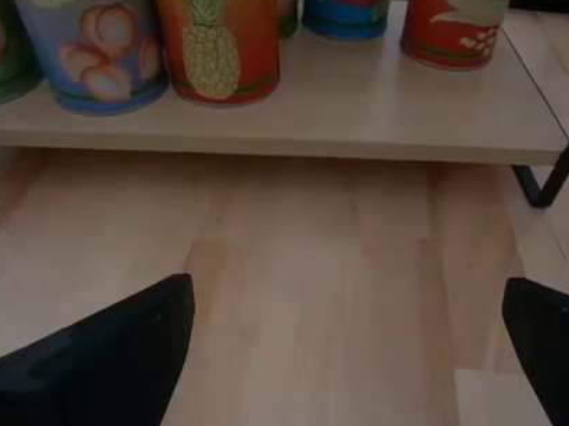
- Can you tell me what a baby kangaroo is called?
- A joey.
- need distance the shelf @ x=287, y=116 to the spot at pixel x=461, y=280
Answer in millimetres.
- Around 136 mm.
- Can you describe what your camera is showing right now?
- Several cylindrical containers with colorful fruit designs stand on a light wooden shelf at the top of the view. Below the shelf is a pale wood-grain surface, and two dark gripper fingers reach in from the left and right edges with nothing between them.
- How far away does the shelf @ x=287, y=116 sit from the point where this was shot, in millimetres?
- Around 266 mm.
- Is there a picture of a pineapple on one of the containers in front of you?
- Yes, there is.
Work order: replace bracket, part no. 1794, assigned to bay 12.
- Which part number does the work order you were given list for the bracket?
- Part no. 1794.
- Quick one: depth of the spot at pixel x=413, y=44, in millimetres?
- Around 314 mm.
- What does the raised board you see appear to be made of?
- It appears to be made of light-colored wood or a wood-look laminate.
